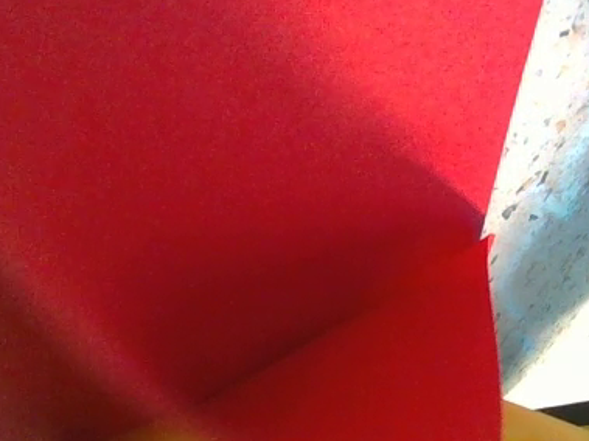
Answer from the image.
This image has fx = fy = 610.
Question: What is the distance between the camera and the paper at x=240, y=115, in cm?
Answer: Approximately 5.5 centimeters.

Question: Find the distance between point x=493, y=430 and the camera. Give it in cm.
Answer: I'd estimate 6.3 centimeters.

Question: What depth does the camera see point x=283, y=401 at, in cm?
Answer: It's 7.7 centimeters away.

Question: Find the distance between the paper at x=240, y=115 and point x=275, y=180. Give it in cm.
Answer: Just about 1.0 centimeters.

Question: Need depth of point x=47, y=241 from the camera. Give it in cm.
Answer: Maybe 5.1 centimeters.

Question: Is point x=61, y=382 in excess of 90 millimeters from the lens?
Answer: Nope.

